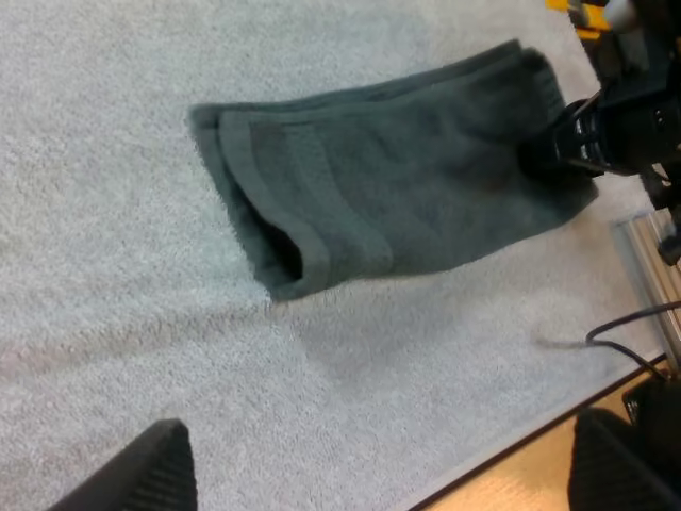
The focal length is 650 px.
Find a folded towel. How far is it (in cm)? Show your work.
Pixel: (404, 203)
Edge pixels: (378, 84), (418, 275)
Apparent span = √((418 - 378)² + (275 - 84)²) = 195 px
Physical span ≈ 15.0 cm
Distance from the camera = focal length × physical span / apparent span = 650 × 15.0 / 195 = 50.0 cm
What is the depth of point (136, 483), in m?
0.073
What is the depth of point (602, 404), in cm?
52.8
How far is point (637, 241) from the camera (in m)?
0.595
